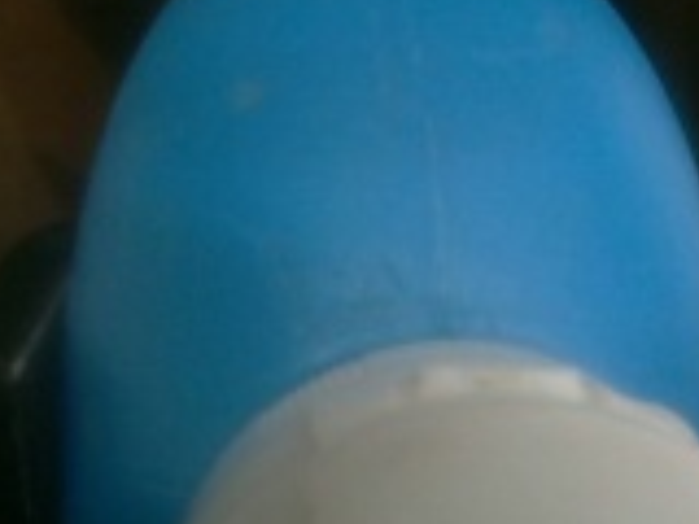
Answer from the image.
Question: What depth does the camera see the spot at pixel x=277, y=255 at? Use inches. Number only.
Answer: 2.9

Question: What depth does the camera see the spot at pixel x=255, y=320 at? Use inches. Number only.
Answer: 2.8

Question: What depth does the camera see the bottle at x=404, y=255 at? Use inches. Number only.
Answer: 2.8

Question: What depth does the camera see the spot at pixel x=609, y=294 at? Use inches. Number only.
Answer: 3.0

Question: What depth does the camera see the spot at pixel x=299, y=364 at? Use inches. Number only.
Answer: 2.7

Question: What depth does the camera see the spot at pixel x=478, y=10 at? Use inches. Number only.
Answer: 3.3

